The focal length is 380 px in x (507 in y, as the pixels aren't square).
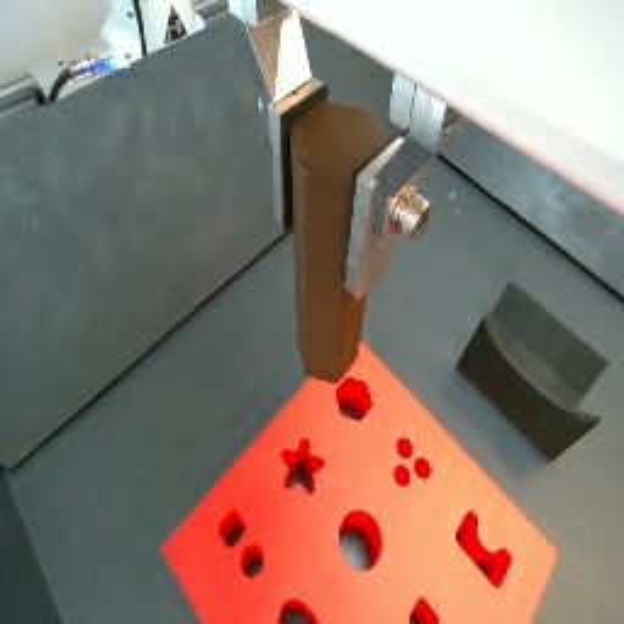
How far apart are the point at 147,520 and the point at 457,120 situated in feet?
1.19

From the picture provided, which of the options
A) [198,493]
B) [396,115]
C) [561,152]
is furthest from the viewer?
[198,493]

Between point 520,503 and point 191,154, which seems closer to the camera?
point 520,503

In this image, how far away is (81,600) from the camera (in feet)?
1.05

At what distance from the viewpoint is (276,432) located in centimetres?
34.5

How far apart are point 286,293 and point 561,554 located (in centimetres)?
34.8

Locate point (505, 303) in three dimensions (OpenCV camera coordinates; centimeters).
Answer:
(24.2, -1.0, 45.7)

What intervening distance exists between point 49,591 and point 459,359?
43.1cm

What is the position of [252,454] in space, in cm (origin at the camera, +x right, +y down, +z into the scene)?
(-4.6, 9.2, 33.5)

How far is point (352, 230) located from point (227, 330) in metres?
0.34

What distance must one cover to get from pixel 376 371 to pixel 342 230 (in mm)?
257

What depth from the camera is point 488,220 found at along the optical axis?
55.6 cm

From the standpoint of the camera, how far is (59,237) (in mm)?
370

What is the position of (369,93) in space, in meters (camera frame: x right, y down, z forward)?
(0.097, -0.250, 0.572)

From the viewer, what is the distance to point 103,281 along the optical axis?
39.5 cm

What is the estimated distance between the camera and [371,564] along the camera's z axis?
335 millimetres

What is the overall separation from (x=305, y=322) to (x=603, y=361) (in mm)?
395

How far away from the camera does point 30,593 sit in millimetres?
302

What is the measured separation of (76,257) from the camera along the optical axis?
1.244 feet

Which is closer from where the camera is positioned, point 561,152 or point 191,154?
point 561,152

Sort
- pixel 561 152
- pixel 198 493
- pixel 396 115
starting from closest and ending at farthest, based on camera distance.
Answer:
pixel 561 152, pixel 396 115, pixel 198 493

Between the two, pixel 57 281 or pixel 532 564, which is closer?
pixel 532 564

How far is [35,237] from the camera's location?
1.176 feet
